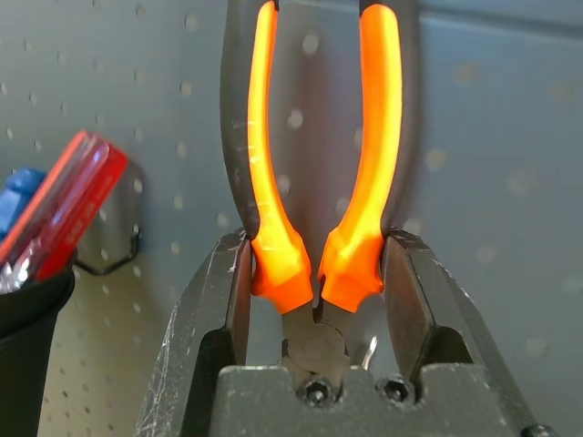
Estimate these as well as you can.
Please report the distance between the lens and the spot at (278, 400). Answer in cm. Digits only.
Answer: 6.6
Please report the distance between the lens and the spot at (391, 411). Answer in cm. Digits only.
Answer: 6.4
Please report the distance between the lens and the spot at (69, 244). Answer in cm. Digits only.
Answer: 15.6
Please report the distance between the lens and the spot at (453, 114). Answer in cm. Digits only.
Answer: 11.2
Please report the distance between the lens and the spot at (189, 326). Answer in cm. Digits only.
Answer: 9.0
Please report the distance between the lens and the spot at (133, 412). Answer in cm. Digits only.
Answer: 24.3
